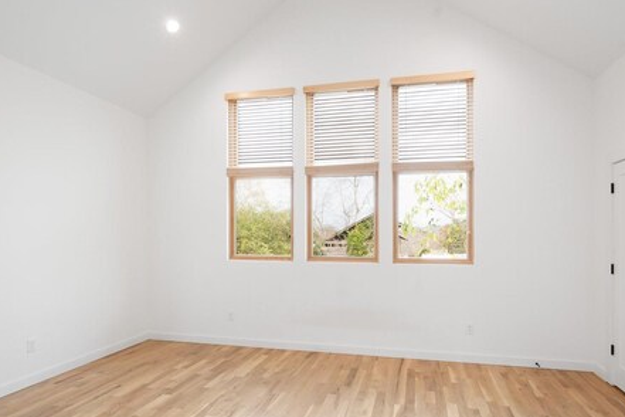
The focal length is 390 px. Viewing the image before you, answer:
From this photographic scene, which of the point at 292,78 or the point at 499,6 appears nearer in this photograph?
the point at 499,6

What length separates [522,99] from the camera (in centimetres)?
445

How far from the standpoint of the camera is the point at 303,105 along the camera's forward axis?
17.0 feet

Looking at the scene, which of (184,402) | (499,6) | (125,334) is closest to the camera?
(184,402)

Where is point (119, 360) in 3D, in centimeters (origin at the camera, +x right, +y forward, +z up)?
(-231, 465, -185)

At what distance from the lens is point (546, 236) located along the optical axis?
4293mm

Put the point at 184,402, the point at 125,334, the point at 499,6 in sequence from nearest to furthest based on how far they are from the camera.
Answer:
1. the point at 184,402
2. the point at 499,6
3. the point at 125,334

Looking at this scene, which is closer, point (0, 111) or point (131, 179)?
point (0, 111)

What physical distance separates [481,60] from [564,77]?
0.93m

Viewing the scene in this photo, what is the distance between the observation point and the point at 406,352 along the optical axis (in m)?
4.59

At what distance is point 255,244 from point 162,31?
9.18 ft

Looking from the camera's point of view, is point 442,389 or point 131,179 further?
point 131,179

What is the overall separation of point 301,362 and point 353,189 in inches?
88.3

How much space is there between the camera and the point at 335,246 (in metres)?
5.06

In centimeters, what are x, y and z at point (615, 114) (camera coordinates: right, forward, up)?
(304, 383, 93)

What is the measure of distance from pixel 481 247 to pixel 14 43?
17.1 ft

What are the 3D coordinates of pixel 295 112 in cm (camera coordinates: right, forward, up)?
(-21, 523, 125)

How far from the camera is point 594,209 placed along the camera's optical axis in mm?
4193

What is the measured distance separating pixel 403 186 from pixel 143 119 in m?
3.83

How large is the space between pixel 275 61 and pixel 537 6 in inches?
122

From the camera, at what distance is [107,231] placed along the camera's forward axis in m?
5.05

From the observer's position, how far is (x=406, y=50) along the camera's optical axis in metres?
4.85
